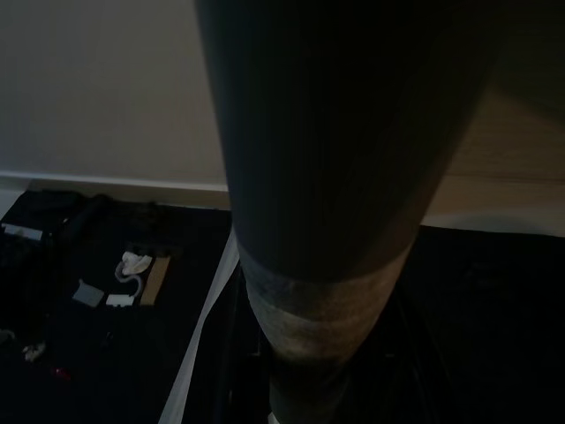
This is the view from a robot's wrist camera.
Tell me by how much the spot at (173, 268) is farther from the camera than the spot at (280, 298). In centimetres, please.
84.4
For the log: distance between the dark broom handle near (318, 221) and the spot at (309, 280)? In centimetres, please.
1.2
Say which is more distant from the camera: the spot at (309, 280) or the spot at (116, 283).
spot at (116, 283)
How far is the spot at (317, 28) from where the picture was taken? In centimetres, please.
3.8
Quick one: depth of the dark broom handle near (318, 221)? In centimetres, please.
5.2
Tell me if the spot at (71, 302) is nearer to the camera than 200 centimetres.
yes
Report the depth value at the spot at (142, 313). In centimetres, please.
86.0
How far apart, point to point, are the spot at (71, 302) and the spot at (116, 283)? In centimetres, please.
12.6
